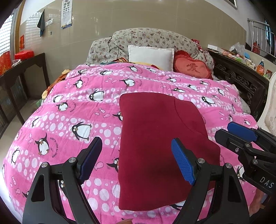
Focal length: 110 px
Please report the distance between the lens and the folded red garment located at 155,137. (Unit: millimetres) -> 161
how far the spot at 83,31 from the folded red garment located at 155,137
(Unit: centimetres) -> 142.1
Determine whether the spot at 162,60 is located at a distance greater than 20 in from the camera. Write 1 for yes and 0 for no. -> 1
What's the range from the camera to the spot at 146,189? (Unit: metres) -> 0.106
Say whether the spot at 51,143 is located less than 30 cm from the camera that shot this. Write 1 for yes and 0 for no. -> 1
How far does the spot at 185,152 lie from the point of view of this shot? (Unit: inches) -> 3.2
